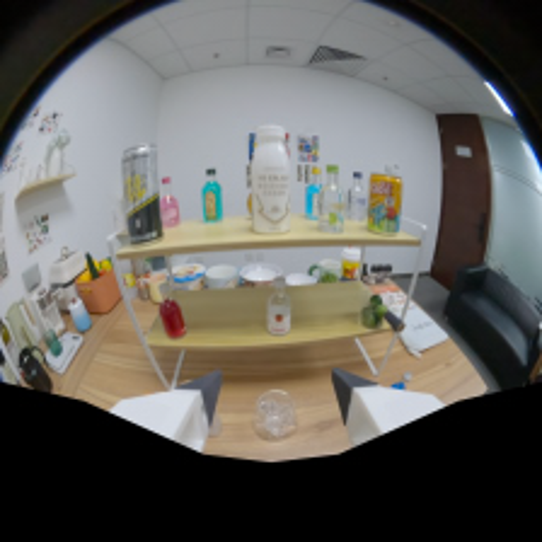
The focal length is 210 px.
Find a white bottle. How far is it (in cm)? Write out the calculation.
Location: (272, 160)
Edges: (252, 179), (289, 179)
Apparent size = 289 − 252 = 37 px
True size ≈ 4.6 cm
Depth = focal length × true size / apparent size = 210 × 4.6 / 37 = 26.1 cm
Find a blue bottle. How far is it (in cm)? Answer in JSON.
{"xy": [211, 192], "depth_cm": 34.5}
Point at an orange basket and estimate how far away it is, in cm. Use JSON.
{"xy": [100, 293], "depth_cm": 58.8}
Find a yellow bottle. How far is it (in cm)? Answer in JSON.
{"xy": [385, 189], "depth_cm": 25.6}
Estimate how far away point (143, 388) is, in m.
0.375
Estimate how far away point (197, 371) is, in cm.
44.9
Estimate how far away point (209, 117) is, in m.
1.587
